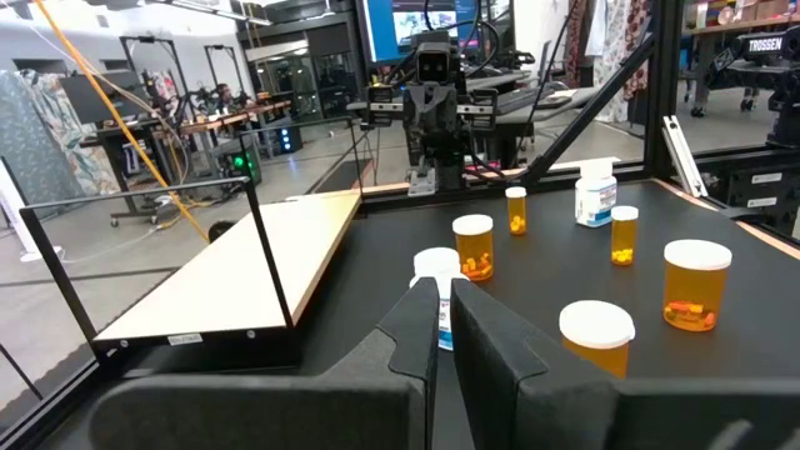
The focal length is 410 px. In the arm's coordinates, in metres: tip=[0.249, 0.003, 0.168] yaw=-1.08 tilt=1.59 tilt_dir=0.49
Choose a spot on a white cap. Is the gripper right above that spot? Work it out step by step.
White cap: at (595, 324)
Spot straight below the gripper: below the picture
Gap right in the picture ~ 0.099 m
Gap up in the picture ~ 0.132 m
Picture right, in the arm's axes = (cos(yaw), sin(yaw)) = (cos(-1.08), sin(-1.08)) = (0.471, -0.882)
Picture up, in the arm's axes = (-sin(yaw), cos(yaw)) = (0.882, 0.471)
Move = gap right * picture right + gap up * picture up = 0.099 * (0.471, -0.882) + 0.132 * (0.882, 0.471) = (0.163, -0.025) m
Target = tip + move = (0.249, 0.003) + (0.163, -0.025) = (0.412, -0.022) m
Distance to move = sqrt(0.163**2 + (-0.025)**2) = 0.165 m
Lined up (within 0.02 m)? 0.165 >= 0.02, so no
